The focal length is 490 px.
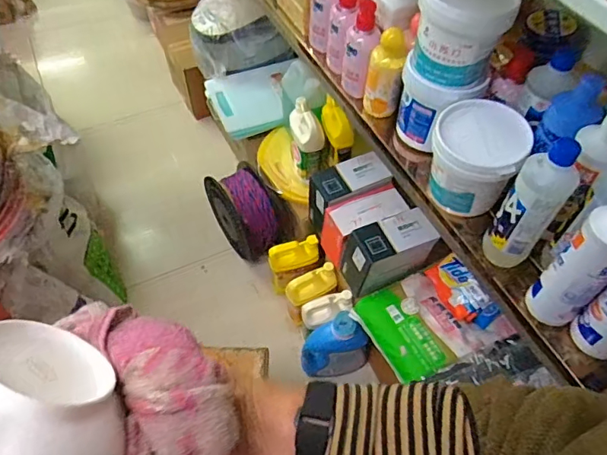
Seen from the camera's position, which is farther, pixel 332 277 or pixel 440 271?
pixel 332 277

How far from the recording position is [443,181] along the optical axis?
689mm

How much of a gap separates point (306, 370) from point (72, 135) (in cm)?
81.8

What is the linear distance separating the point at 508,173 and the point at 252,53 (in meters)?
1.20

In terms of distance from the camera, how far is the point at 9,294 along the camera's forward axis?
3.451 ft

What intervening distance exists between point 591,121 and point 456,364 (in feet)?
2.14

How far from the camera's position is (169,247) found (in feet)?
5.55

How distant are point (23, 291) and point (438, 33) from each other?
3.252ft

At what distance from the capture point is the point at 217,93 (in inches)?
63.42

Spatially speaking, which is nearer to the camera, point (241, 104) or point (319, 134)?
point (319, 134)

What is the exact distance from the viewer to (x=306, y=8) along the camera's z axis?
94.4cm

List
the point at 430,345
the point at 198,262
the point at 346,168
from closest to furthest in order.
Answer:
the point at 430,345, the point at 346,168, the point at 198,262

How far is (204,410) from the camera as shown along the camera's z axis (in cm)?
30.3

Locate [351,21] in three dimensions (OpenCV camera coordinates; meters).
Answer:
(0.080, -0.348, 0.831)

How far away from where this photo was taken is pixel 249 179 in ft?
4.73

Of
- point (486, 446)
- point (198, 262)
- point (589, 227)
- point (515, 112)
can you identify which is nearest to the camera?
point (486, 446)

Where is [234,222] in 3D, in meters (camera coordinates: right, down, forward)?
(-0.204, -0.015, 1.452)

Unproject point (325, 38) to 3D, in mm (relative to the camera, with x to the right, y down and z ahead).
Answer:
(42, -352, 914)

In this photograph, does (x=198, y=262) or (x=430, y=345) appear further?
(x=198, y=262)

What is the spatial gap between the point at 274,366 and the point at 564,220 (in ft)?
3.21

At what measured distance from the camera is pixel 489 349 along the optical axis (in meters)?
1.07

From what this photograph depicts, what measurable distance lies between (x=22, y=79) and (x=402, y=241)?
1.20m

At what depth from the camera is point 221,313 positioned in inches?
58.13
